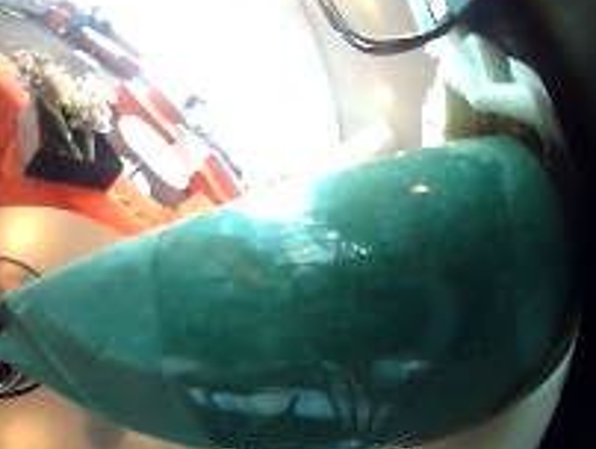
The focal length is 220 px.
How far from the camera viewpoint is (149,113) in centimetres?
249.5

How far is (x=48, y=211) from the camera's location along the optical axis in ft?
0.943

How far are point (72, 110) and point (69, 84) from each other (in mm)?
115

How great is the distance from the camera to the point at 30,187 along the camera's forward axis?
0.334 meters

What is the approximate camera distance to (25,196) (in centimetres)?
30.9

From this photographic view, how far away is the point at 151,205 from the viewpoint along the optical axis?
4.452ft

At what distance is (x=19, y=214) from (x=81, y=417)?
0.454 meters

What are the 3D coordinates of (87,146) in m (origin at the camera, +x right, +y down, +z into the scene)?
(-0.797, -0.374, 0.601)

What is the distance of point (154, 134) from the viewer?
205.8cm

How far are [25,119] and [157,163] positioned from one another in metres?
1.446

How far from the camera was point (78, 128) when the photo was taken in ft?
1.887

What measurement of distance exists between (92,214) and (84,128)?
16.32 inches

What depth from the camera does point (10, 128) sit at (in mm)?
322

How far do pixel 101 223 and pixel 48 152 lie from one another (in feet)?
1.081

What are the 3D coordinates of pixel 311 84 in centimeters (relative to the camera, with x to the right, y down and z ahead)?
(47.4, -269.1, 419.6)

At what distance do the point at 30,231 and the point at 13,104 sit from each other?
2.477 feet

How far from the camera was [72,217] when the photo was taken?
352mm

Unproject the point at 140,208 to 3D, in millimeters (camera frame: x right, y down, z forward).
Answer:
(-973, -137, 1163)
